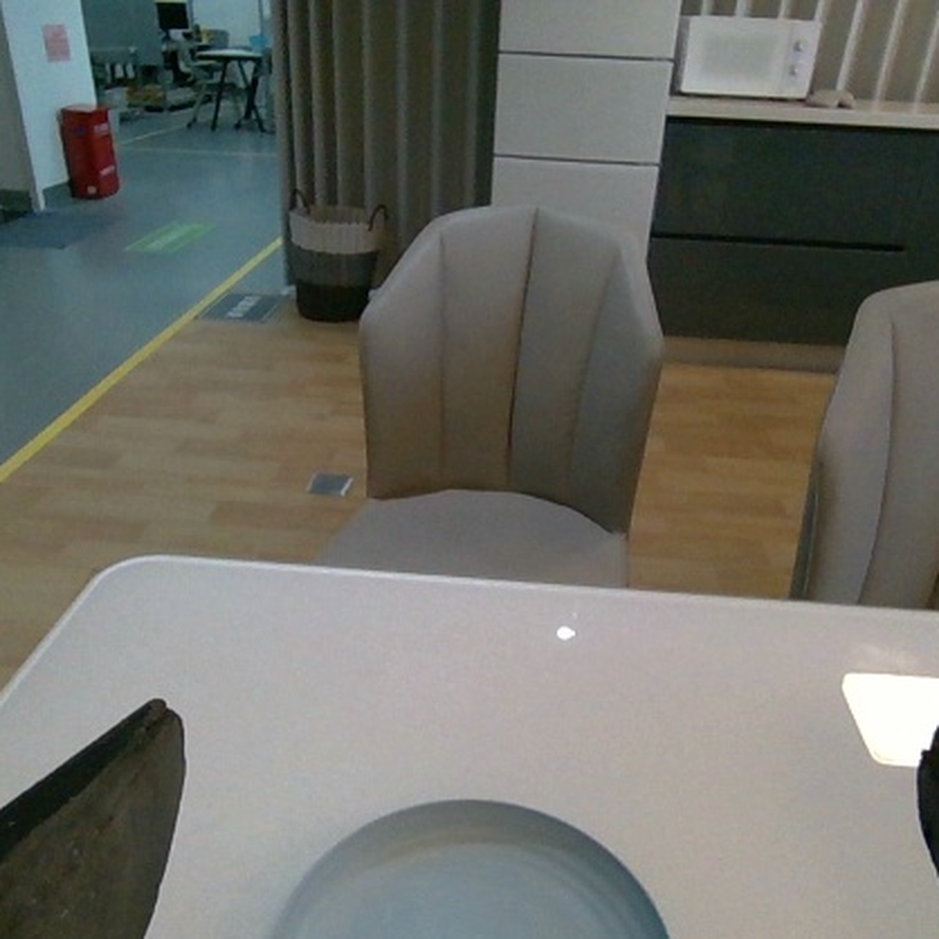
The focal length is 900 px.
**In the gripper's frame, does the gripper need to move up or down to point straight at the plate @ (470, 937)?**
down

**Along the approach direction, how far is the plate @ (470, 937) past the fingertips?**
24 centimetres

